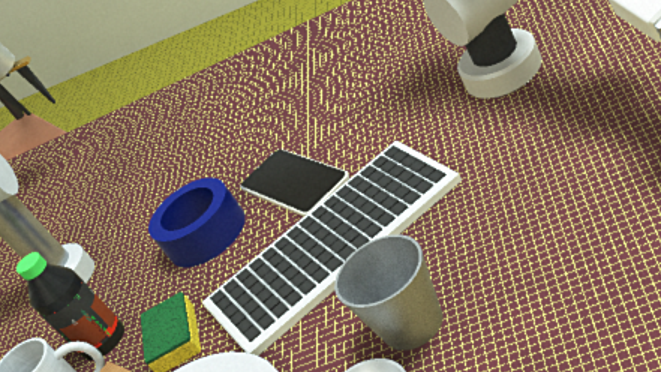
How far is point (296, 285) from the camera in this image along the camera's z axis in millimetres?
1028

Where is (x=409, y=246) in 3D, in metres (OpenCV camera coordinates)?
(0.076, 0.058, 0.897)

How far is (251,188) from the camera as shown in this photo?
1240 millimetres

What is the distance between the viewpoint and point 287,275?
3.445ft

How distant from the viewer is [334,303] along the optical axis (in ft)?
3.29

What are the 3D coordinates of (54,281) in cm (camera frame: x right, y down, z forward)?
(-30.7, 10.7, 108.3)

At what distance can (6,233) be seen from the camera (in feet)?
3.99

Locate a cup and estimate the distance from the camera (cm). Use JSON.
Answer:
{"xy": [381, 279], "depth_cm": 93.0}

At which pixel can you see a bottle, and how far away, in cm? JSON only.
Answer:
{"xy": [69, 305], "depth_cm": 108.9}

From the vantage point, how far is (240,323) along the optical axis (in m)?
1.03

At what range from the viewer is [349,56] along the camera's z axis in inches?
55.11

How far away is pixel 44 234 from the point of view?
1.24 metres
